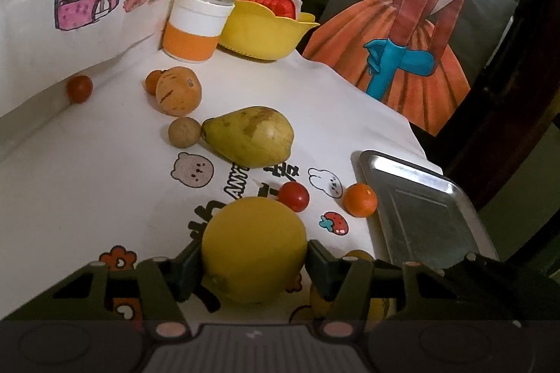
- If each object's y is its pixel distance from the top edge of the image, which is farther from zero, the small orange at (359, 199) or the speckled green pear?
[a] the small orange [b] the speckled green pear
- a
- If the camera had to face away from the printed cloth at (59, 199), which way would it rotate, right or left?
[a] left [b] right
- b
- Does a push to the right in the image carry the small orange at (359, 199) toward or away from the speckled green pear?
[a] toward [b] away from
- b
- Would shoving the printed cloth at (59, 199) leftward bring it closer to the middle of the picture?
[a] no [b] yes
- a
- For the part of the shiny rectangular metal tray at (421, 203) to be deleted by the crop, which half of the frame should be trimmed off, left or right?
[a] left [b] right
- b
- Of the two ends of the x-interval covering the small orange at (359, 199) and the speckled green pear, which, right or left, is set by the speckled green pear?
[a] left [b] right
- a
